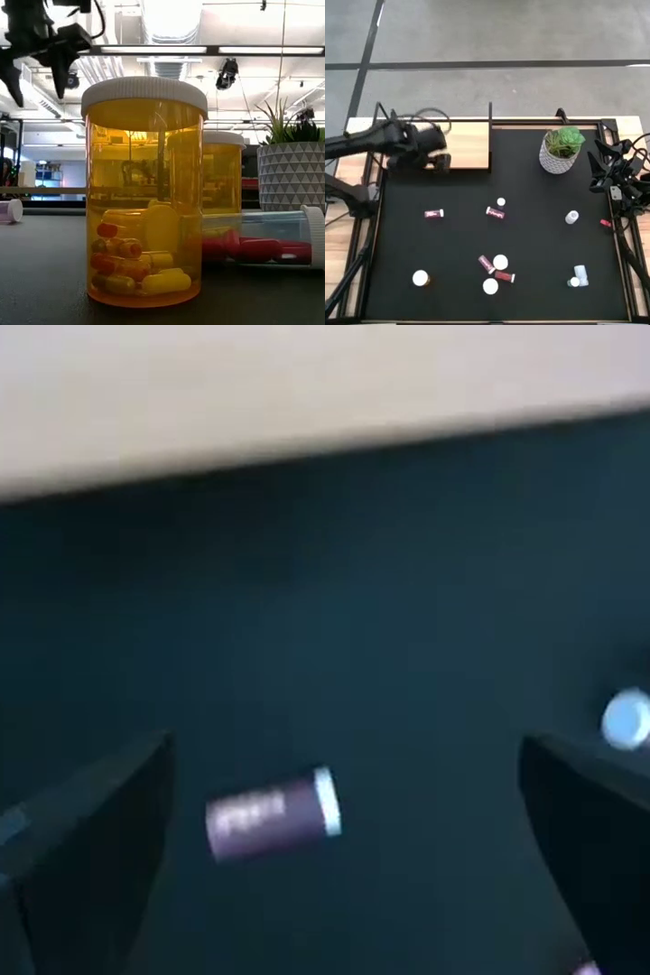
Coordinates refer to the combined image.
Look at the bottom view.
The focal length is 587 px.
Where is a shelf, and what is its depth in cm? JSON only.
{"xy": [201, 407], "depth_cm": 21.2}
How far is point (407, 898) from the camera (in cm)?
32.5
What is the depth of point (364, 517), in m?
0.275
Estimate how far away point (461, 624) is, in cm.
29.4
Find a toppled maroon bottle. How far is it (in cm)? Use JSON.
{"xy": [275, 814], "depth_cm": 28.3}
